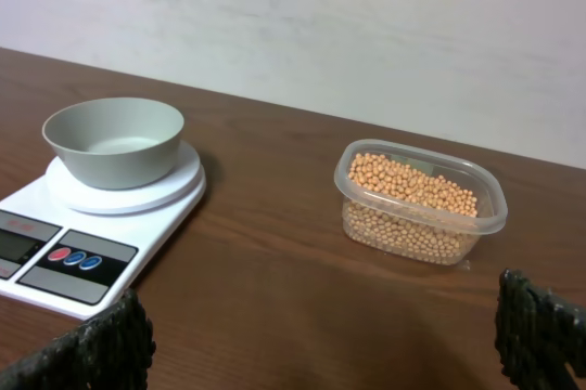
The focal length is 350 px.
How far laterally do the gripper fingers have to travel to be aligned with the bowl at pixel (111, 135)? Round it.

left by 22 centimetres

Check whether the white scale at pixel (65, 242) sits less than 40 centimetres away from the jaw tips.

yes

Tell me how much farther the gripper must advance to line up with the bowl at pixel (111, 135). Round it.

about 30 centimetres

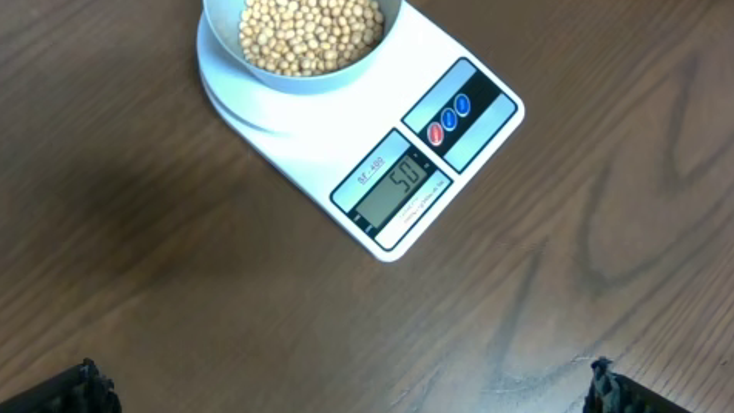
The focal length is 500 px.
How far laterally do the gripper fingers have to travel to be aligned with the display at pixel (404, 177)? Round it.

right by 4 centimetres

Tell me how much farther the gripper must advance to line up with the display at pixel (404, 177). Round it.

about 25 centimetres

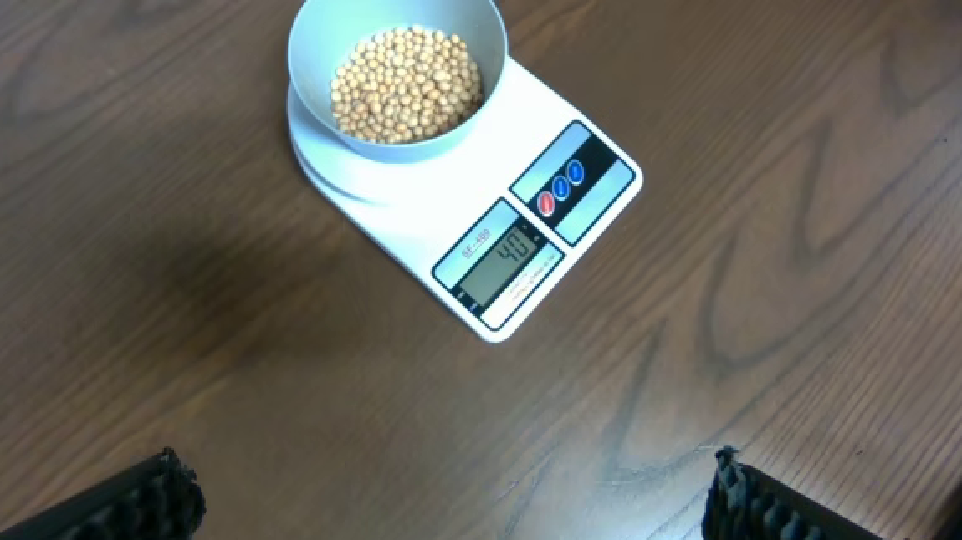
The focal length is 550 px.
How far laterally do the gripper fingers have to travel to be aligned with the bowl at pixel (312, 67)? Round it.

left by 8 centimetres

Tell me how much farther the gripper must advance to line up with the display at pixel (512, 249). Round it.

about 25 centimetres

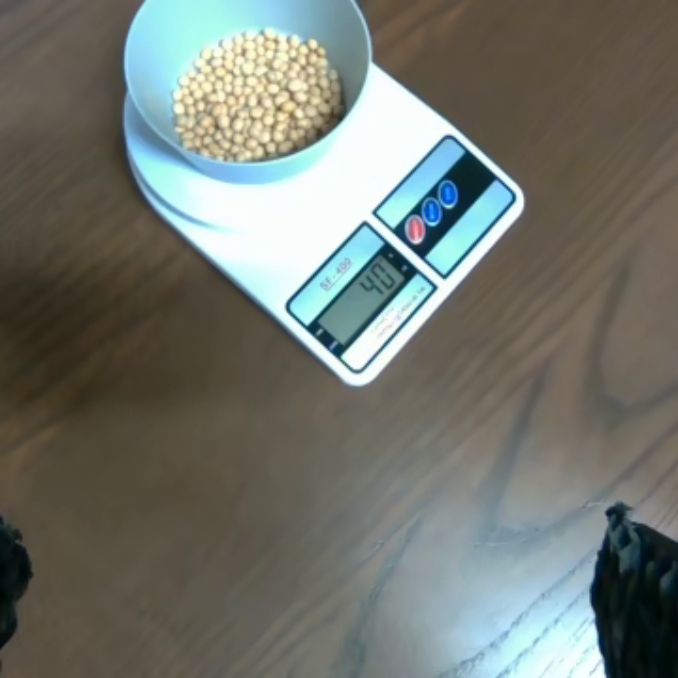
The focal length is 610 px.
How far laterally do the gripper fingers have to travel to be aligned with the white scale at pixel (349, 243)? Round it.

right by 2 centimetres

Tell me how much farther the gripper must advance to line up with the white scale at pixel (349, 243). Round it.

about 26 centimetres

